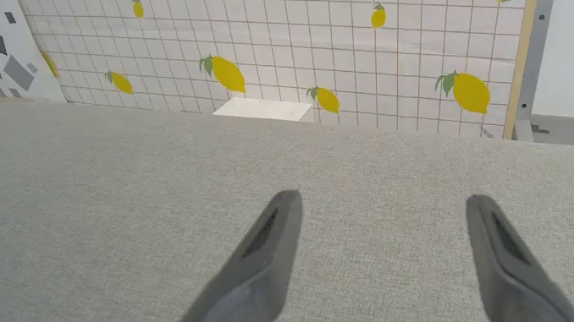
The estimated depth of the spot at pixel (451, 171) from the camera is 356 mm.
In camera coordinates, the spot at pixel (556, 183) has a depth of 323 mm.
As far as I can tell, the spot at pixel (109, 11) is 1119 mm from the camera.
The spot at pixel (308, 112) and the spot at pixel (195, 38) sit about 326 mm from each other.
Relative to the camera, the spot at pixel (308, 112) sits at a depth of 995 mm.
From where the picture was taken, the spot at pixel (263, 135) is about 460 mm away.
The distance from the camera to the spot at pixel (195, 38) comes out to 1059 mm.
